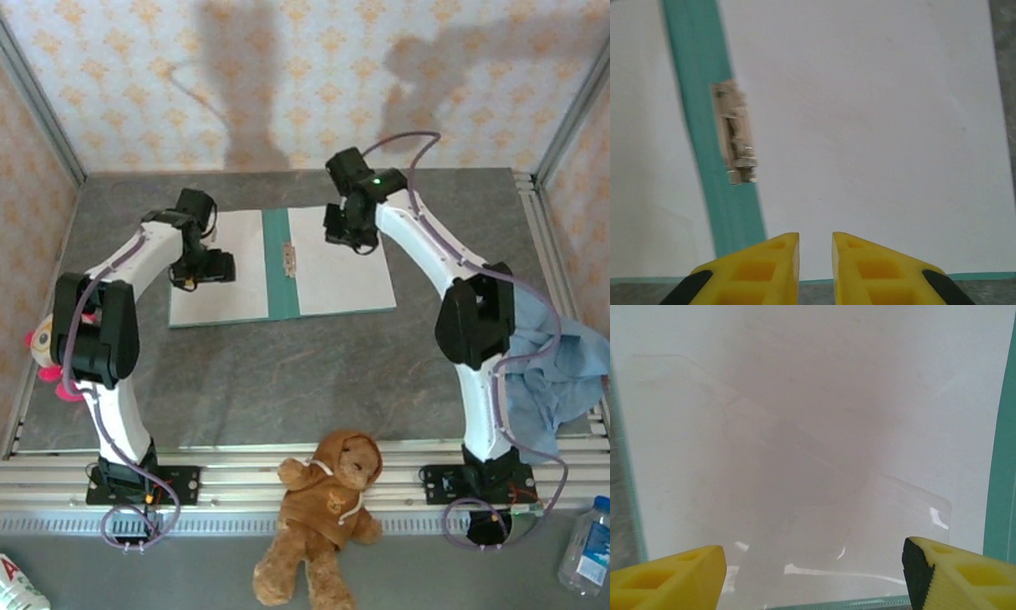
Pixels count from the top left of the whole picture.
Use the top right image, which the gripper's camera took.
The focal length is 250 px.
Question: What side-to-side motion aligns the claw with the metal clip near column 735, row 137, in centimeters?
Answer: 7.8 to the left

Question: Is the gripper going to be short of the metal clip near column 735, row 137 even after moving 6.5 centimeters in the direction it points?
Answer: yes

